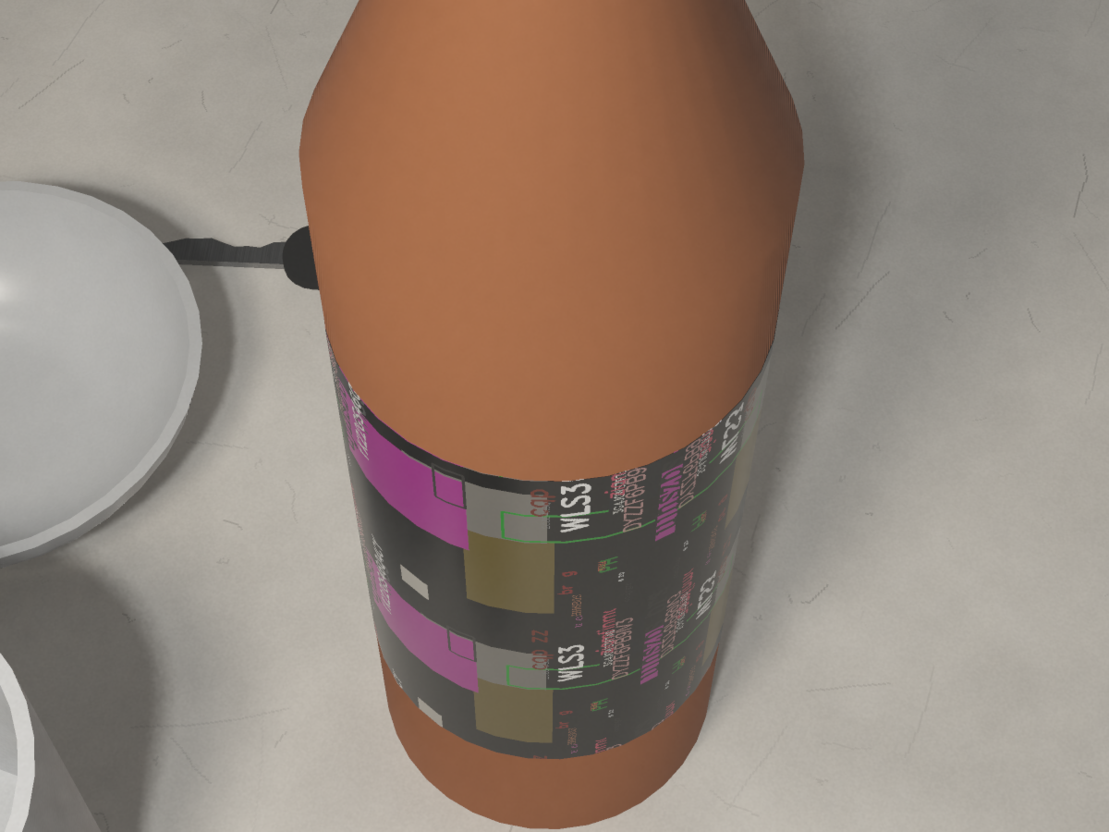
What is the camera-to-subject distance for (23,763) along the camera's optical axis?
333 millimetres

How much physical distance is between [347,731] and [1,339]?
144mm

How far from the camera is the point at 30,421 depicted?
1.541ft

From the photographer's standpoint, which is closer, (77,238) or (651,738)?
(651,738)

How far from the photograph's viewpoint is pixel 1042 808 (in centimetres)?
42.0

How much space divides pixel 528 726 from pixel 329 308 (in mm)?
115

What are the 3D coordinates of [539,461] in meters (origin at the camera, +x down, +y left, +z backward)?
(0.007, 0.002, -0.286)

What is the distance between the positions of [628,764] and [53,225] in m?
0.207

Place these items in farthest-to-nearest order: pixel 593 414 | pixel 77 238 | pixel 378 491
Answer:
pixel 77 238 → pixel 378 491 → pixel 593 414

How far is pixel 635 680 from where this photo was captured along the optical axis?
36.0 cm

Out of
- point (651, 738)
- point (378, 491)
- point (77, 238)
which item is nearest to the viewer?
point (378, 491)

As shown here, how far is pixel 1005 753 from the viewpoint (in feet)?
1.400

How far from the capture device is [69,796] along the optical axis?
36.3 cm

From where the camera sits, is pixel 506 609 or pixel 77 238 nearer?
pixel 506 609

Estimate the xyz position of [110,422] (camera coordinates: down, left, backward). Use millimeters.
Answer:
(2, 112, -470)

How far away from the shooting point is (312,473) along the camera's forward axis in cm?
46.7

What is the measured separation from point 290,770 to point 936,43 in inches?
11.22

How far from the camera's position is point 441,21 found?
24.0 centimetres

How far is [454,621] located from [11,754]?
0.125m

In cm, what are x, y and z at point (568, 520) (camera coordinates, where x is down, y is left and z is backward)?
(1.7, -0.2, -30.1)

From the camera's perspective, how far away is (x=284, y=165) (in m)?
0.521

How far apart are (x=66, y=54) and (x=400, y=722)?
0.243m

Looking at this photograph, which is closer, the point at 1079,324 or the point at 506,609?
the point at 506,609
